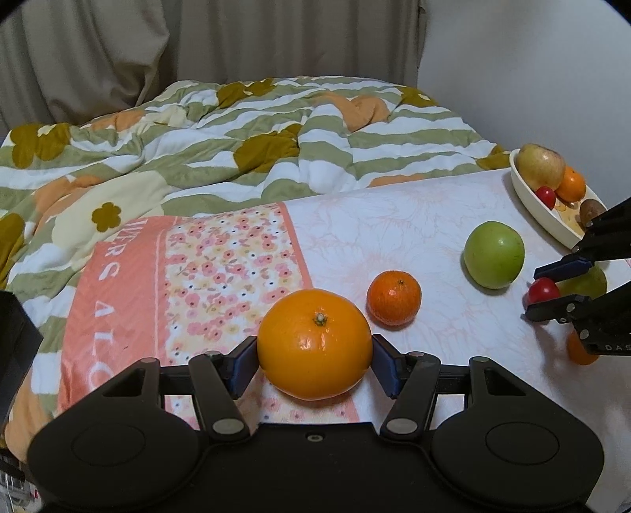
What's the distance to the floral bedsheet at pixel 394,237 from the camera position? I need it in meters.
Around 0.242 m.

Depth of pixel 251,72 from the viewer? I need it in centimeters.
Around 105.6 cm.

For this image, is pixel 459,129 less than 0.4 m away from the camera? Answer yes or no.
No.

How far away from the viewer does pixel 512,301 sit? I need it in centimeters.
Around 20.7 cm.

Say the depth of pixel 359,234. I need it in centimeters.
Around 24.2 cm.

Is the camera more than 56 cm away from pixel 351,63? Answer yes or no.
Yes.

